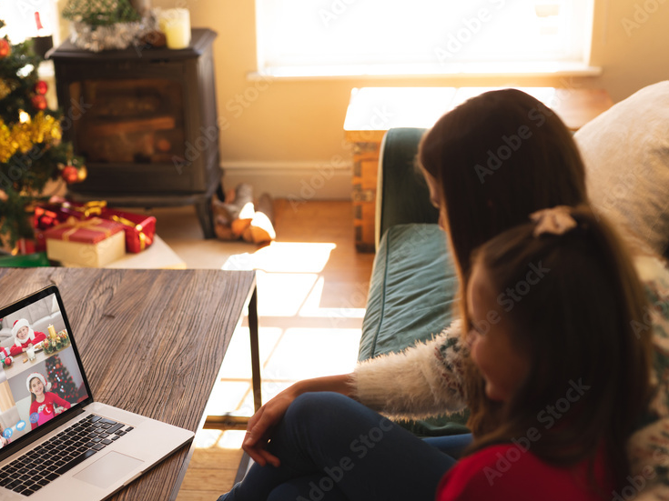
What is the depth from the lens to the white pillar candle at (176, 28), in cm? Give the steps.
Edge pixels: (173, 8), (173, 49)
Actual size across the line of sight: about 15.9 cm
Size in pixels = 49 - 8 = 41 px
Focal length: about 780 px
Distance = focal length * actual size / size in pixels = 780 * 15.9 / 41 = 302.5 cm
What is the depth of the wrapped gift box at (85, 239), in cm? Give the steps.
Edge pixels: (46, 242), (125, 242)
Actual size across the line of sight: about 29.6 cm
Size in pixels = 125 - 46 = 79 px
Distance = focal length * actual size / size in pixels = 780 * 29.6 / 79 = 292.3 cm
